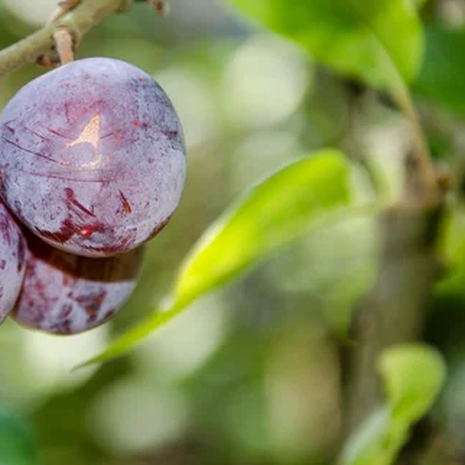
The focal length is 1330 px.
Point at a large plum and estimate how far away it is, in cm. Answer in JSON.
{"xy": [91, 156], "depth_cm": 25.6}
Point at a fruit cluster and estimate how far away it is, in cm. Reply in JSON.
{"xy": [32, 217], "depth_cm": 26.7}
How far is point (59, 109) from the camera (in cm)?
25.8
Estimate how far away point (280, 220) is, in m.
0.378
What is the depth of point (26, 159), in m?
0.262
